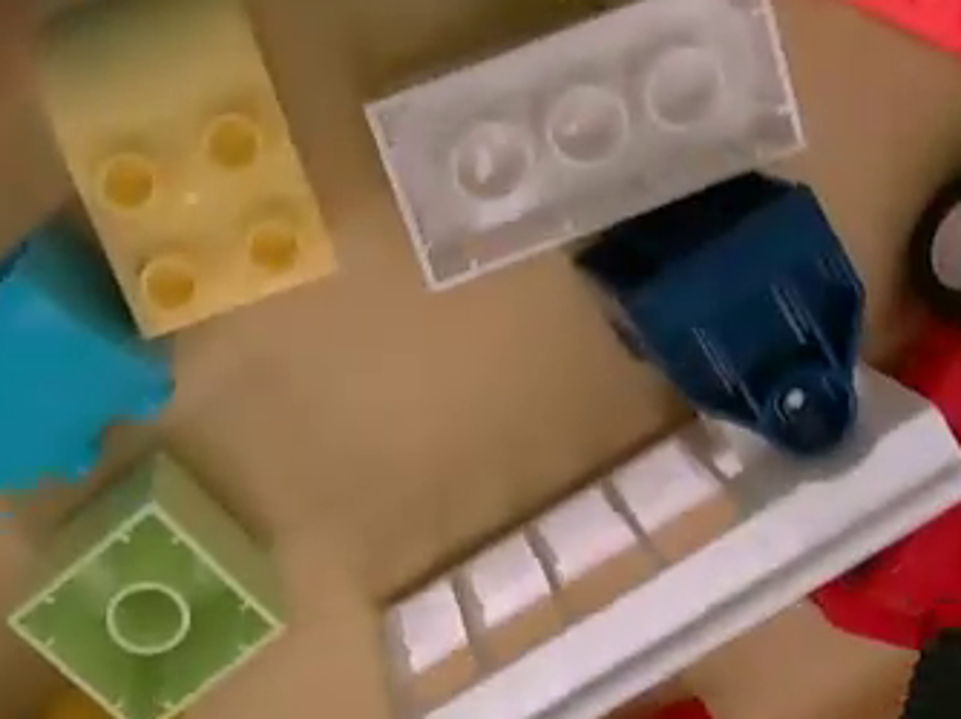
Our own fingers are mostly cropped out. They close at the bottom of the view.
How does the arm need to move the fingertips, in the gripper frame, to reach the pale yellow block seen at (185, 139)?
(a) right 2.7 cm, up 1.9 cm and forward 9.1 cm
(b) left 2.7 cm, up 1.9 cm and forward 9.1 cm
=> (b) left 2.7 cm, up 1.9 cm and forward 9.1 cm
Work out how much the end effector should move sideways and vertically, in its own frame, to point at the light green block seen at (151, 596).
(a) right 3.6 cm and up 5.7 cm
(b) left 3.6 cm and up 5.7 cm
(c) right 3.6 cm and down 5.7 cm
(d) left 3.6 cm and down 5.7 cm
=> (d) left 3.6 cm and down 5.7 cm
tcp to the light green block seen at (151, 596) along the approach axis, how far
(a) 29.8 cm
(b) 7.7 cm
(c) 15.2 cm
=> (b) 7.7 cm
